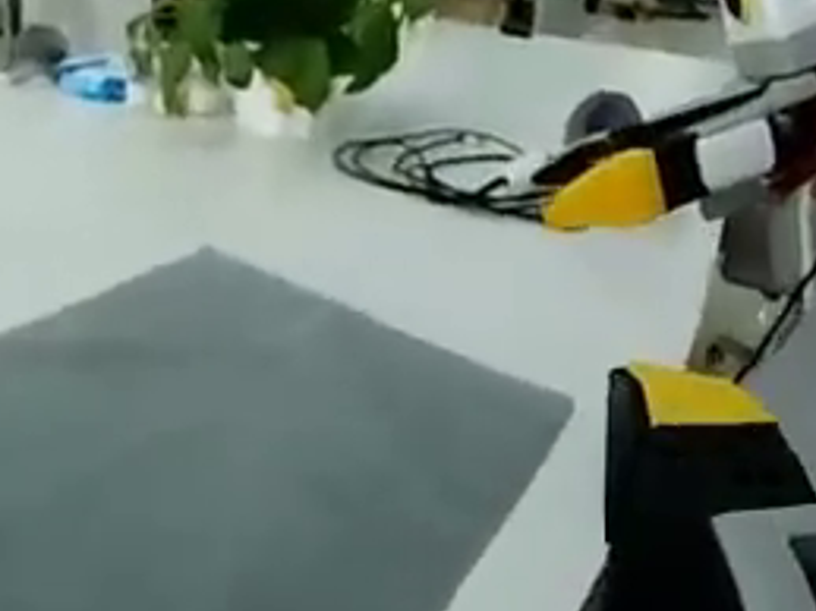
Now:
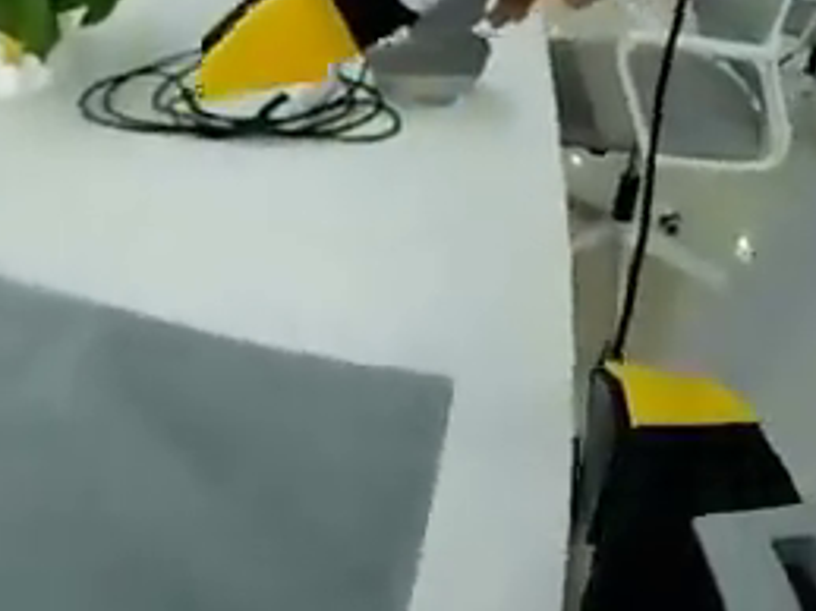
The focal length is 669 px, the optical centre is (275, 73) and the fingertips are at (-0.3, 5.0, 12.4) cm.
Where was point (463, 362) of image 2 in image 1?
[587, 392]
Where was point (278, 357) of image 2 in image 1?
[457, 361]
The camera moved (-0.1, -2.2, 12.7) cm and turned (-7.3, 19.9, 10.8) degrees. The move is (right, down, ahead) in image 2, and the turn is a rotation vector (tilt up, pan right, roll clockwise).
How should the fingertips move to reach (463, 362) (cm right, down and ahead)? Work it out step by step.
Match in image 1: (587, 392)
Lens distortion: too large to triangulate
Depth: about 31.5 cm
Right of the camera: about 9.8 cm
Down from the camera: about 15.1 cm
From the fingertips = (right, down, depth) - fingertips = (9.8, 15.1, 31.5) - (-0.3, 5.0, 12.4) = (10.1, 10.1, 19.1) cm
Between the fingers? no
